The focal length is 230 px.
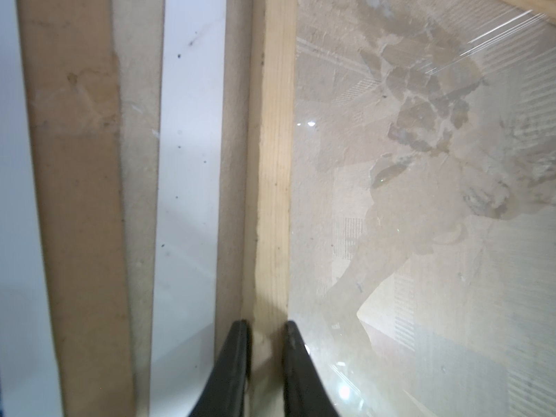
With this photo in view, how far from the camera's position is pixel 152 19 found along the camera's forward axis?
90 mm

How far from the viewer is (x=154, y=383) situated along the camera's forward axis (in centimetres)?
9.1

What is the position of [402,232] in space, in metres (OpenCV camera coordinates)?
(0.071, 0.012, 0.139)

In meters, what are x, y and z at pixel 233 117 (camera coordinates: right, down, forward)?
(-0.020, -0.038, 0.103)

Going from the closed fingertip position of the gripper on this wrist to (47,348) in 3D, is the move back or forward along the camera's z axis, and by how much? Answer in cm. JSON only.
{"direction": "back", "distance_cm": 1.8}

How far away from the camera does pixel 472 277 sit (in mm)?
160

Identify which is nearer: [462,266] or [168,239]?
[168,239]

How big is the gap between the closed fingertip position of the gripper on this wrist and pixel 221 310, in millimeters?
20

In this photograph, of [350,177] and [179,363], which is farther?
[350,177]

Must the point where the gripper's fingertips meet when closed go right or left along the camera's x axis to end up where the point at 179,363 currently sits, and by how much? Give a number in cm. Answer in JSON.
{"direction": "left", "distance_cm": 3.4}

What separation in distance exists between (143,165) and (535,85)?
10.78 inches

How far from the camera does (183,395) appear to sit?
0.312 ft

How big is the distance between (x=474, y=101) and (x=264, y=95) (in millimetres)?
154

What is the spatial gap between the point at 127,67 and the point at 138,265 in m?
0.073

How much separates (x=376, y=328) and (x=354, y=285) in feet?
0.088

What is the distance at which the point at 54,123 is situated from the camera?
7.7 cm

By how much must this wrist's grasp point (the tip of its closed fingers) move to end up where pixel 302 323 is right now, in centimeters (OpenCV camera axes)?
(1.8, 0.4, 2.0)

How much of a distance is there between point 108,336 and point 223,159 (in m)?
0.078

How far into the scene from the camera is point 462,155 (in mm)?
157

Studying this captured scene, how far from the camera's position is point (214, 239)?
0.327 feet

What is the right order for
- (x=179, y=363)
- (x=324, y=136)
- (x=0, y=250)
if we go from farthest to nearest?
(x=324, y=136)
(x=179, y=363)
(x=0, y=250)

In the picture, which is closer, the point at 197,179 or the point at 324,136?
the point at 197,179

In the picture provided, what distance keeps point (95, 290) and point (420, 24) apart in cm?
21.2

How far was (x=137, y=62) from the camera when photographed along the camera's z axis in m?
0.088

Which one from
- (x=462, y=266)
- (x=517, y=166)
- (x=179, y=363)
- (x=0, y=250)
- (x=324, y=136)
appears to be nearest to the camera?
(x=0, y=250)

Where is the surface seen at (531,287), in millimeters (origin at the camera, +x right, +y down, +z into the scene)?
(182, 53, 182)

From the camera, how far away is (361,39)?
128mm
